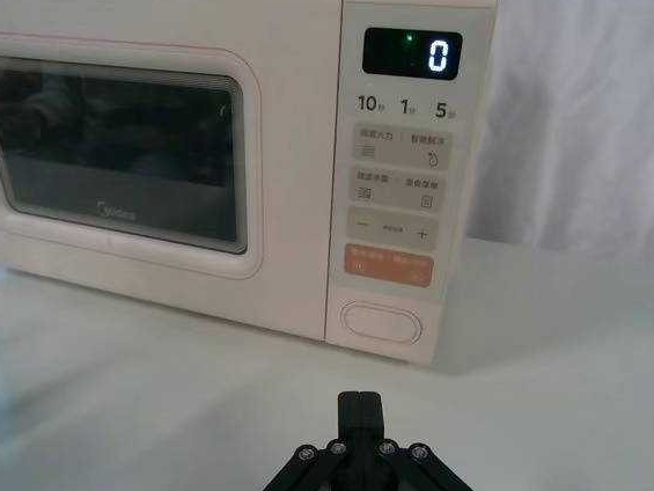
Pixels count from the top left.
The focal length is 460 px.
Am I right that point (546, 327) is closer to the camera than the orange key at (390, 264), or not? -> No.
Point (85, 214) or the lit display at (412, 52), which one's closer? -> The lit display at (412, 52).
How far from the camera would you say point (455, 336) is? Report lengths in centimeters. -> About 38.4 cm from the camera.
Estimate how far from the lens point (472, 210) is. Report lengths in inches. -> It's roughly 25.0 in from the lens.
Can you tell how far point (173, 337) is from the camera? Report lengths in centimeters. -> Roughly 36.2 cm from the viewpoint.
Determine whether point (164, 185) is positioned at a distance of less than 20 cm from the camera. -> No.
